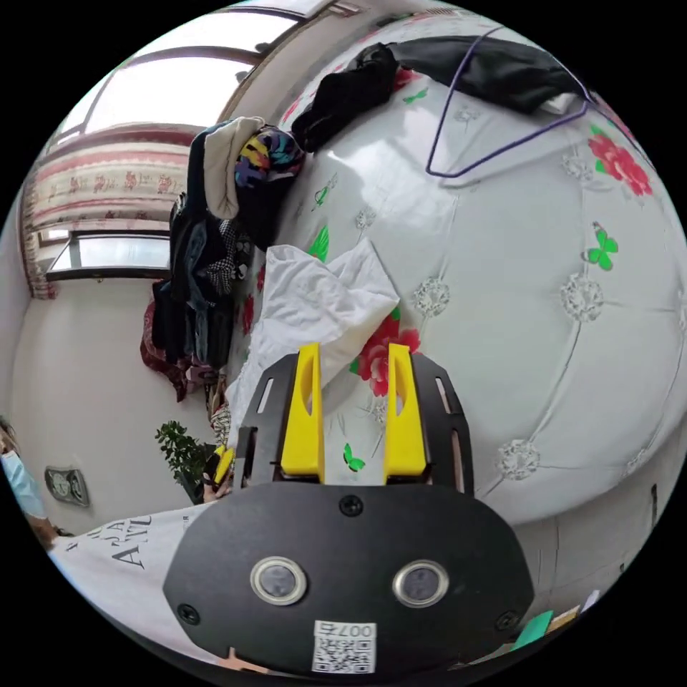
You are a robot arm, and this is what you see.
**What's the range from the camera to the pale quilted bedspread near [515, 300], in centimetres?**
9.6 centimetres.

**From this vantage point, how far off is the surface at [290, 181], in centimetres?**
34.9 centimetres.

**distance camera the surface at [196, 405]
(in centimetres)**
Its depth is about 114.6 centimetres.

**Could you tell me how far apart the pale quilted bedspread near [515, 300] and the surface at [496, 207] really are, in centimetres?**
7.1 centimetres

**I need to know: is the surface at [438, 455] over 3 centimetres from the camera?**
yep

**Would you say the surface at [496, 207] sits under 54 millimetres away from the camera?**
nope

